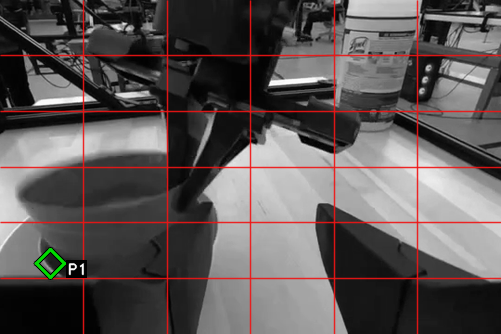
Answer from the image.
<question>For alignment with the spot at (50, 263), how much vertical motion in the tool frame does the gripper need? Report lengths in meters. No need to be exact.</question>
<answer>Down by 0.07 metres</answer>
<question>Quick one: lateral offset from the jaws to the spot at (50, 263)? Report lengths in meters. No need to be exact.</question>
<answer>Left by 0.13 metres</answer>
